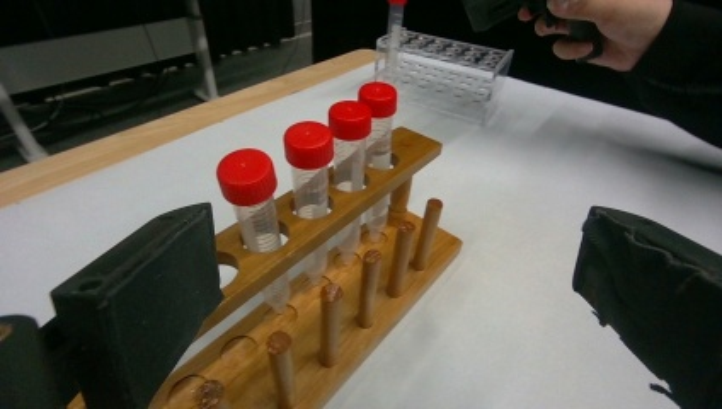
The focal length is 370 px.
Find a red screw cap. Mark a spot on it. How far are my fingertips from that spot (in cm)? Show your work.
Where the fingertips would meet: pixel (392, 229), depth ~ 11.4 cm
Red screw cap: pixel (244, 172), depth ~ 13.6 cm
Ahead = object depth - fingertip depth = 13.6 - 11.4 = 2.2 cm
Right of the fingertips ~ -5.3 cm
Down from the fingertips ~ -1.9 cm
Distance = sqrt(ahead**2 + right**2 + down**2) = sqrt(2.2**2 + (-5.3)**2 + (-1.9)**2) = 6.0 cm
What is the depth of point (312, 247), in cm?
17.7
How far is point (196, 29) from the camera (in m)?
1.602
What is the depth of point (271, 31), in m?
2.457
